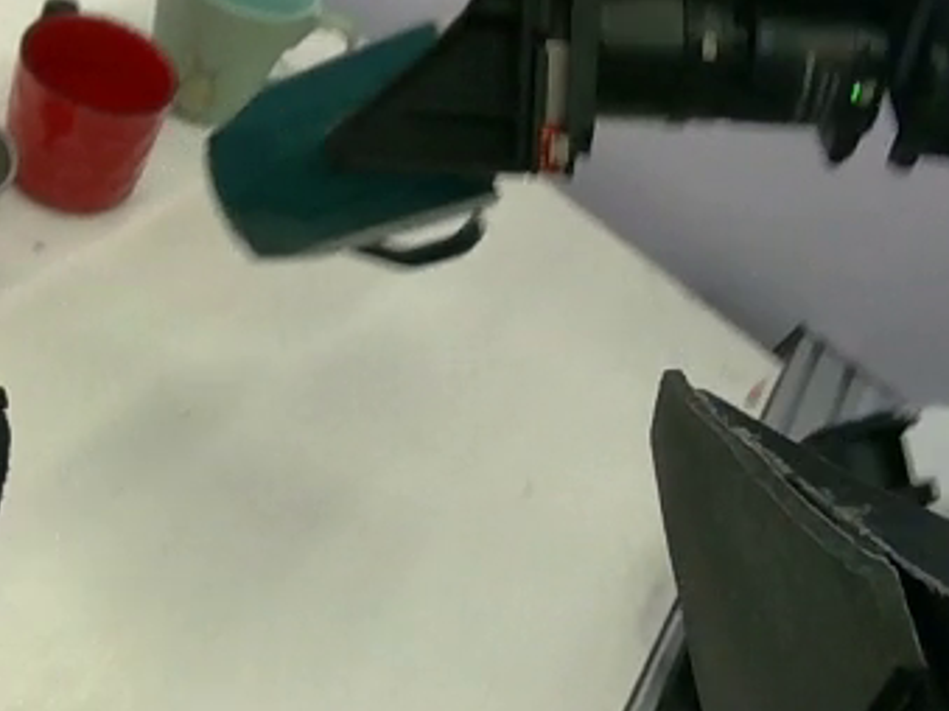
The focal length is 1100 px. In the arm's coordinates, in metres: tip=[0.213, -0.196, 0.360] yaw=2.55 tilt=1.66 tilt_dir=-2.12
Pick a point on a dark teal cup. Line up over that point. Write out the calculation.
Dark teal cup: pixel (320, 141)
Where the gripper would land: below the image
Offset right in the image ≈ 0.035 m
Offset up in the image ≈ 0.248 m
Image right, in the arm's axes = (cos(yaw), sin(yaw)) = (cos(2.55), sin(2.55)) = (-0.830, 0.558)
Image up, in the arm's axes = (-sin(yaw), cos(yaw)) = (-0.558, -0.830)
Move = offset right × image right + offset up × image up = 0.035 × (-0.830, 0.558) + 0.248 × (-0.558, -0.830) = (-0.167, -0.186) m
Goal = tip + move = (0.213, -0.196) + (-0.167, -0.186) = (0.046, -0.382) m
Distance to move = √((-0.167)² + (-0.186)²) = 0.250 m
Lined up already (within 0.02 m)? 0.250 ≥ 0.02, so no
